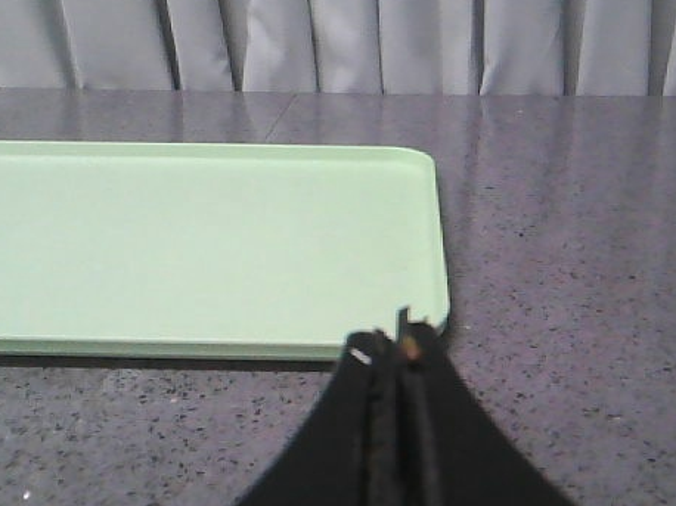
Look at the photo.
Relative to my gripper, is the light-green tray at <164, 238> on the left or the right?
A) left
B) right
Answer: A
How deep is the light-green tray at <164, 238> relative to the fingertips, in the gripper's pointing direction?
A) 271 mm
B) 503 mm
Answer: A
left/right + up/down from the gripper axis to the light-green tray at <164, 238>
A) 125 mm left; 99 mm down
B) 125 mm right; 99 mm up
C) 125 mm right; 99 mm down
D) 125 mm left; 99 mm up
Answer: A
